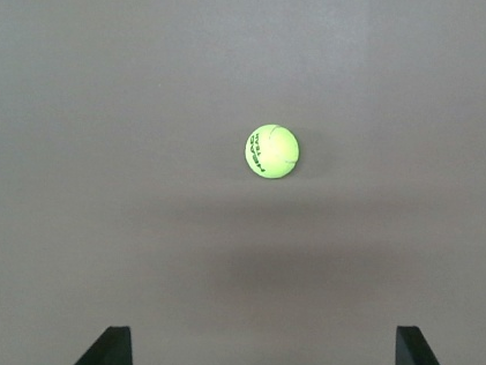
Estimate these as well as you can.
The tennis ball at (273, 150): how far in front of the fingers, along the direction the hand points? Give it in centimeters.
It's 37.6 centimeters.

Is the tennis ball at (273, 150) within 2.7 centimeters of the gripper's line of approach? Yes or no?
No.

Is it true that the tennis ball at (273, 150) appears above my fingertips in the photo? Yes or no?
Yes.

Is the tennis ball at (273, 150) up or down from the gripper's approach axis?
It's up in the gripper's frame.

